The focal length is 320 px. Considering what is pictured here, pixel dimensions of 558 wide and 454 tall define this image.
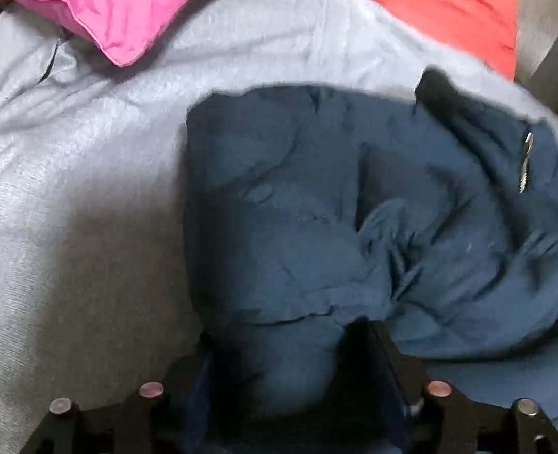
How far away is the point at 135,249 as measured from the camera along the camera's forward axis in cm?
15.3

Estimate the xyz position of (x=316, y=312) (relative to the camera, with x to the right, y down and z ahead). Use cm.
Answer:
(1.3, 2.9, 10.5)

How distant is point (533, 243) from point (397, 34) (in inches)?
15.35

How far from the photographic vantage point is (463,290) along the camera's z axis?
0.115 metres

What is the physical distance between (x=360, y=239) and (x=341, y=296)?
0.028 m

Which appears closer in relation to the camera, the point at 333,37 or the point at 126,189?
the point at 126,189

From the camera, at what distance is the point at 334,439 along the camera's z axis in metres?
0.084

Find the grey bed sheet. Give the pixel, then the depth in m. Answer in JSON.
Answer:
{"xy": [32, 230], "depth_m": 0.146}

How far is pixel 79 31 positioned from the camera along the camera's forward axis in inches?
7.94

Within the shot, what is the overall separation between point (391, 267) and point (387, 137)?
0.345ft

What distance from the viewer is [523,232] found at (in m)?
0.135

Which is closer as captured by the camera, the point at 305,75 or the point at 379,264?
the point at 379,264

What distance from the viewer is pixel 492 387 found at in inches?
3.66

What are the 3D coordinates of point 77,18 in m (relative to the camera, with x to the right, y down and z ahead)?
(-0.168, -0.175, 0.180)

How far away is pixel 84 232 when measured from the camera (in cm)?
15.3

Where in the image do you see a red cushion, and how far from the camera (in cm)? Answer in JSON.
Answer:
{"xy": [440, 2], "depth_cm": 47.6}

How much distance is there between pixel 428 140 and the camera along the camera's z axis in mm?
203

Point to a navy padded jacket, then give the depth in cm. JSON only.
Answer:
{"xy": [393, 214], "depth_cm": 13.4}

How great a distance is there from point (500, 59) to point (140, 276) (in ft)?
2.543
